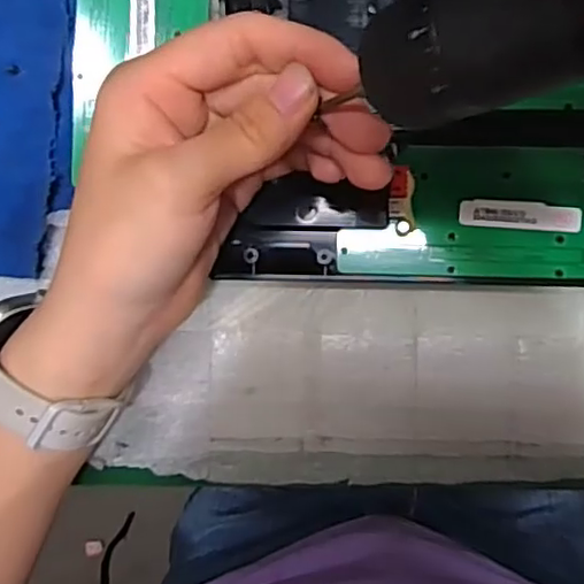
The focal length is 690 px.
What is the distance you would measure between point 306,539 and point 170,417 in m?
0.20

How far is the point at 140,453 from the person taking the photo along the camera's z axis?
31.6cm

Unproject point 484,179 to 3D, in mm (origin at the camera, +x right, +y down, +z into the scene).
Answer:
(80, -47, 286)

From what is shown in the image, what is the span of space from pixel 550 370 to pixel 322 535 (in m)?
0.23

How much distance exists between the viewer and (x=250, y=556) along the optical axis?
47.5cm

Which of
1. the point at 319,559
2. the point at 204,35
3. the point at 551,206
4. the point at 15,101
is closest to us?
the point at 204,35

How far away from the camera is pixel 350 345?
302mm

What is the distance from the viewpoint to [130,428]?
316 millimetres

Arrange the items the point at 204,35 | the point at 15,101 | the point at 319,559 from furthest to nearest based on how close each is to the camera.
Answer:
the point at 319,559 > the point at 15,101 > the point at 204,35

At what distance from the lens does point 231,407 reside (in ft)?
1.02

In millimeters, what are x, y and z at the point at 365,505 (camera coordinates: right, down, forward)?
(52, 151, 488)

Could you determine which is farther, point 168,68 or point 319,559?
point 319,559

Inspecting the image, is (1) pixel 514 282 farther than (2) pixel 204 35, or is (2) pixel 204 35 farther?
(1) pixel 514 282

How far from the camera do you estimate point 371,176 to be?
22.8cm

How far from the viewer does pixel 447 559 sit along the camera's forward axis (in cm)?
42.8

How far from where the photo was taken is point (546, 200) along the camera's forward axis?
0.928 ft

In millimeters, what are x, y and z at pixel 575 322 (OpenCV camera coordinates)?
(123, 13, 295)

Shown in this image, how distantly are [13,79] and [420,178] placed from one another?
0.18 metres

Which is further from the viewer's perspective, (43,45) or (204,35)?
(43,45)

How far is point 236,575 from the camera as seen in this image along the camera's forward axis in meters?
0.46

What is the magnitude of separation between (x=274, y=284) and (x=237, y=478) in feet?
0.30

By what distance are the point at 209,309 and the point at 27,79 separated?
0.428 ft

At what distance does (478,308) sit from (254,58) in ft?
0.48
